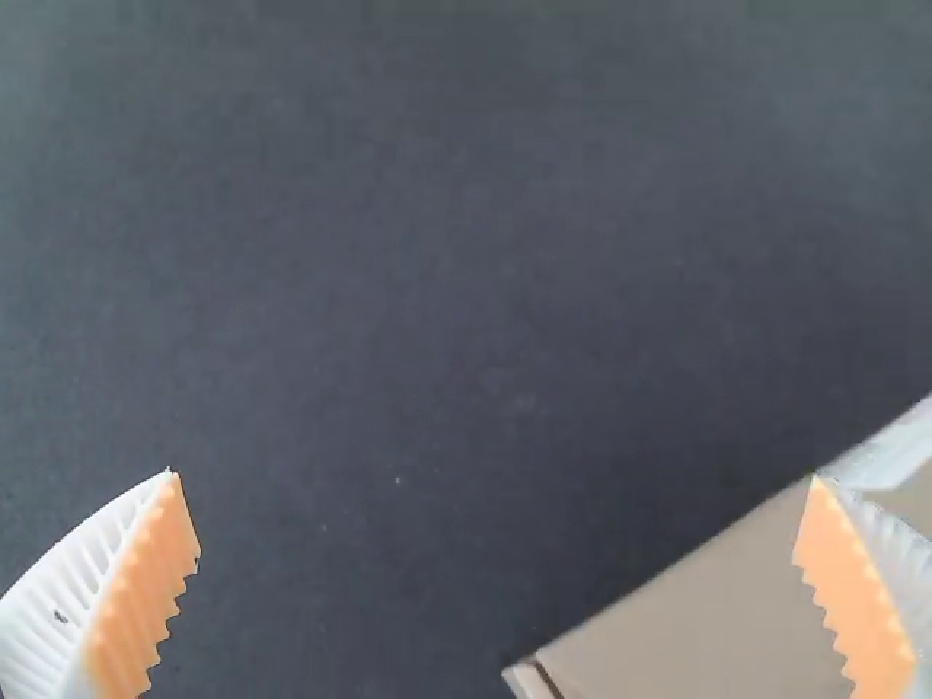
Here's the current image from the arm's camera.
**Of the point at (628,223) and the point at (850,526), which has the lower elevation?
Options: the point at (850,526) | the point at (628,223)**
the point at (628,223)

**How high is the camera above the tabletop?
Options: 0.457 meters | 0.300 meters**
0.300 meters

